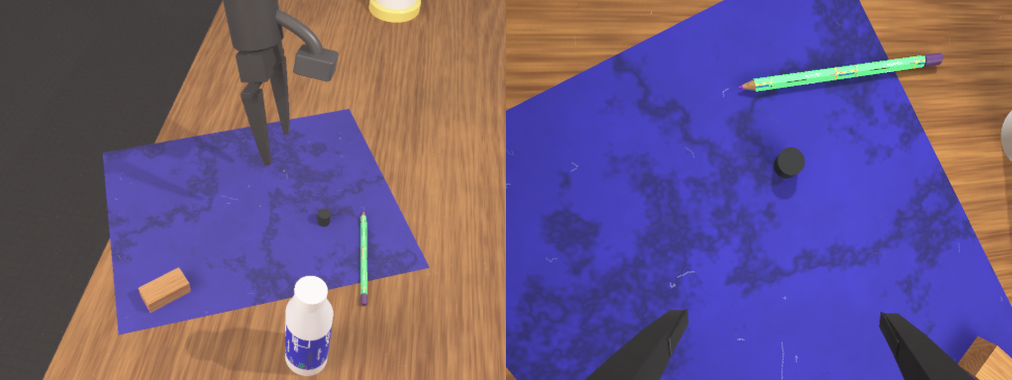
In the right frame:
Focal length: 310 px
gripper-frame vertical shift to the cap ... 0.047 m up
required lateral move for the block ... Right
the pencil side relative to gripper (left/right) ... Right
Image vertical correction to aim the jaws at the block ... Down
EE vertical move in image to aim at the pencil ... Up
